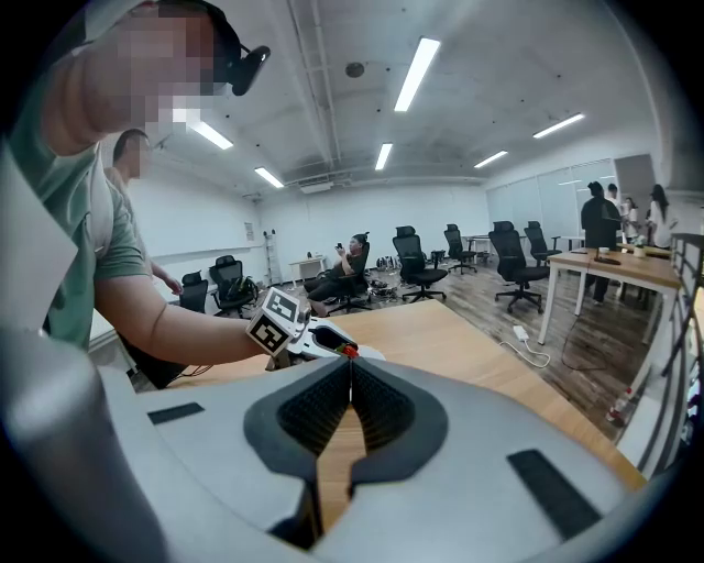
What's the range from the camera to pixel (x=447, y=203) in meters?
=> 4.75 meters
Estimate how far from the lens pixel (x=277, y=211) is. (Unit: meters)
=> 4.97 meters
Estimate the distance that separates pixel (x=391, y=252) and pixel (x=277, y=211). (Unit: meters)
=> 3.93 meters
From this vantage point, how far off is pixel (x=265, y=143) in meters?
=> 2.65 meters
